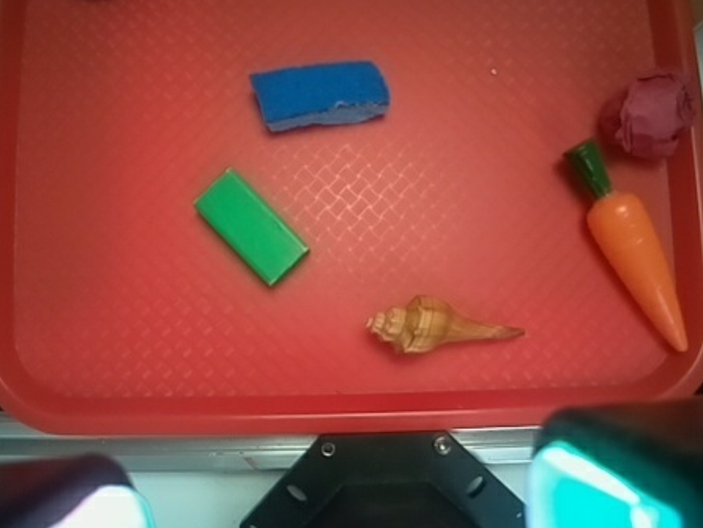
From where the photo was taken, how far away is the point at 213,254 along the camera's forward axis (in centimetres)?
28.3

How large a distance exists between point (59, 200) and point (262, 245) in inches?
4.73

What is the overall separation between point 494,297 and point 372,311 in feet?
0.22

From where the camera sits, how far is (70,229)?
11.18 inches

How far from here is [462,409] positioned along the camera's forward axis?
264 mm

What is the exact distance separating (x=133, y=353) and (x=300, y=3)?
21.8 centimetres

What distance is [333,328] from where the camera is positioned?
0.913ft

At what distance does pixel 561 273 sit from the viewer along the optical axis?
0.28 meters

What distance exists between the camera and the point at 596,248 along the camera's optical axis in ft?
0.94

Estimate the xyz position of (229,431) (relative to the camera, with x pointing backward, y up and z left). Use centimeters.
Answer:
(-26.3, -8.6, 6.3)

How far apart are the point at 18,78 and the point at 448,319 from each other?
28.0cm

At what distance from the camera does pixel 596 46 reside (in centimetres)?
30.4

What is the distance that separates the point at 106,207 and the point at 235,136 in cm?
8.2

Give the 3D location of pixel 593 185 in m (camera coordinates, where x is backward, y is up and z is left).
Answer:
(-0.282, 0.043, -0.131)

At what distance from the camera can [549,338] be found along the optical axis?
0.920 feet

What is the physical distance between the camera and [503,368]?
278 mm

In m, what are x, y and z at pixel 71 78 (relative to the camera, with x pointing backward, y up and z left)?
(-0.296, 0.107, 0.160)

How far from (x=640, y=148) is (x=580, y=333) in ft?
0.34
